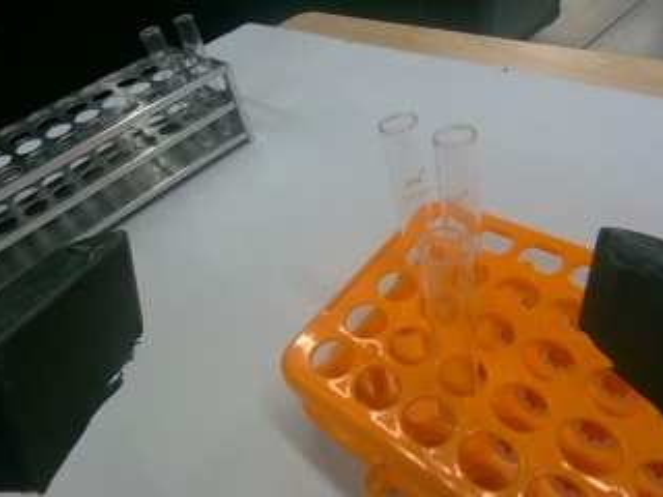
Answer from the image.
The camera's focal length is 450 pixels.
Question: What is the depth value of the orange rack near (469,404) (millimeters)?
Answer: Its depth is about 159 mm.

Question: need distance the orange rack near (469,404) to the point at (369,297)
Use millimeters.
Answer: It comes to 63 mm.

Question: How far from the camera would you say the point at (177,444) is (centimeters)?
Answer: It's about 22.1 cm away.

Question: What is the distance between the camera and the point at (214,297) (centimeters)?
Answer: Maybe 28.6 cm.

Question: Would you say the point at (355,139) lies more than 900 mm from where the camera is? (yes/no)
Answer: No

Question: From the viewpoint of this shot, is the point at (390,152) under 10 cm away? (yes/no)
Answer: No

